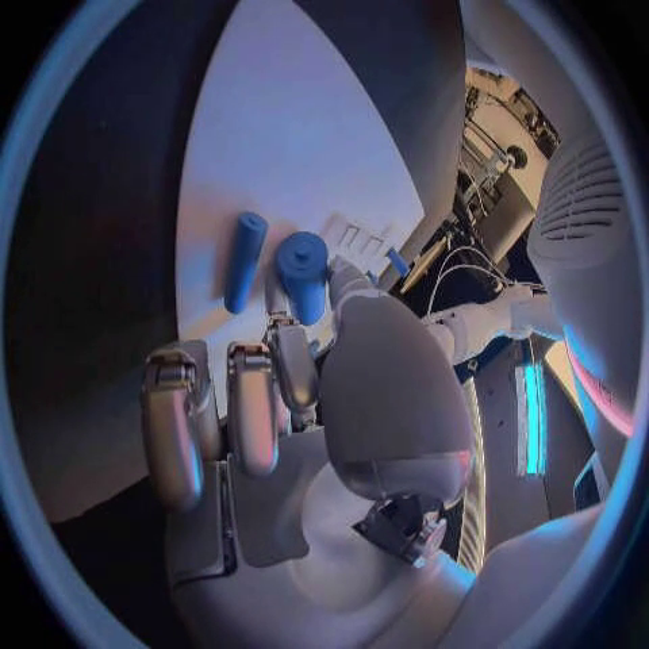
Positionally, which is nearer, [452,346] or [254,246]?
[254,246]

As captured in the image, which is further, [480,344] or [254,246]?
[480,344]

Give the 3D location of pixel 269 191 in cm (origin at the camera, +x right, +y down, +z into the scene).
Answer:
(-2.6, -5.4, 8.2)

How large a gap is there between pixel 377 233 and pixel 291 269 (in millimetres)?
150

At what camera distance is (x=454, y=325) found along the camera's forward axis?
350 mm

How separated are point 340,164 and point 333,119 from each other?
0.027m

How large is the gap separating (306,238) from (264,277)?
0.038 m

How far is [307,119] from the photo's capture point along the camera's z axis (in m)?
0.065

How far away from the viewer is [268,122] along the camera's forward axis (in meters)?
0.056

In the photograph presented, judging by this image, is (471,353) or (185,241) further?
(471,353)

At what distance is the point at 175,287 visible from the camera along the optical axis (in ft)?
0.257

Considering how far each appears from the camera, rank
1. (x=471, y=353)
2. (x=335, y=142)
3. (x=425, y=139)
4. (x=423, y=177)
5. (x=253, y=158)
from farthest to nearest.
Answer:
(x=471, y=353) > (x=423, y=177) > (x=425, y=139) > (x=335, y=142) > (x=253, y=158)

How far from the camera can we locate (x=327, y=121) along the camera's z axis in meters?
0.071

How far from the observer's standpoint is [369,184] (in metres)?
0.133

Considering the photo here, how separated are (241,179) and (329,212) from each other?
7.4 centimetres

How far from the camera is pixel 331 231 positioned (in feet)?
0.476

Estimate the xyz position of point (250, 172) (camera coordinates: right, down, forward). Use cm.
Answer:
(-3.2, -5.4, 6.8)

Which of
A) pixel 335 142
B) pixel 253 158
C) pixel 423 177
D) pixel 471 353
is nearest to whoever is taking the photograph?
pixel 253 158

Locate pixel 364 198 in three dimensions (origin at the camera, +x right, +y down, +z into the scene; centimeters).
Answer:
(3.8, -8.8, 14.2)

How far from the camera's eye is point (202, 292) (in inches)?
3.65

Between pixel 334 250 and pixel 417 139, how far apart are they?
0.123 metres

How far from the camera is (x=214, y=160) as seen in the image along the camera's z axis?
0.174 ft
